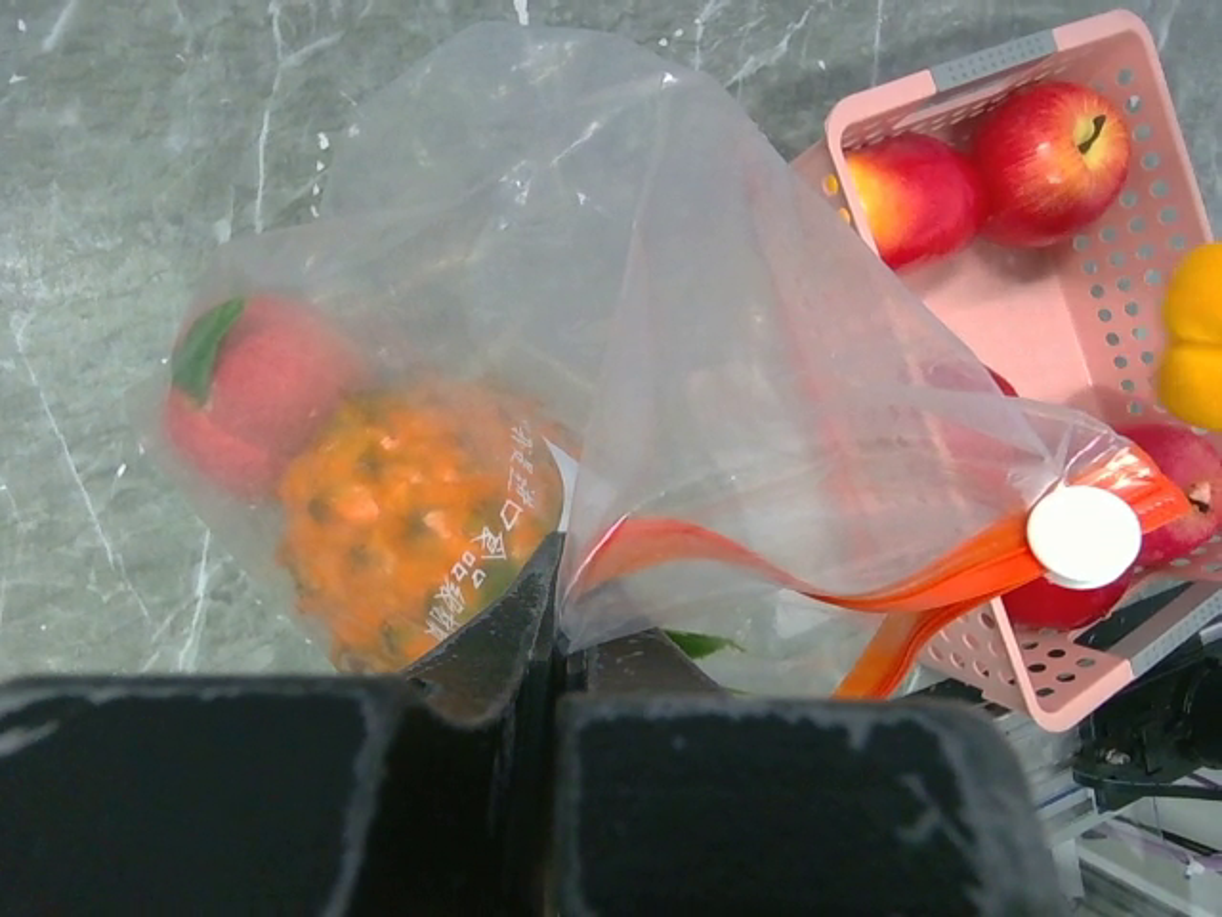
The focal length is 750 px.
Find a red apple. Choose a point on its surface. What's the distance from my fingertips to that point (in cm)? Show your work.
Where the fingertips would meet: at (615, 558), depth ≈ 14.9 cm
Red apple: at (1051, 151), depth ≈ 36.1 cm
Forward = object depth - fingertip depth = 36.1 - 14.9 = 21.2 cm
Right of the fingertips ≈ 21.5 cm
Down from the fingertips ≈ -17.1 cm
Straight-line distance = √(forward² + right² + down²) = √(21.2² + 21.5² + (-17.1)²) = 34.7 cm
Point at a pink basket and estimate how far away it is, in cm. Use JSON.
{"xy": [1062, 319], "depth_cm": 44.9}
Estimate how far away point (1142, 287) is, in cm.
41.1
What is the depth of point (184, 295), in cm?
29.6
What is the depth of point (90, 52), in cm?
28.7
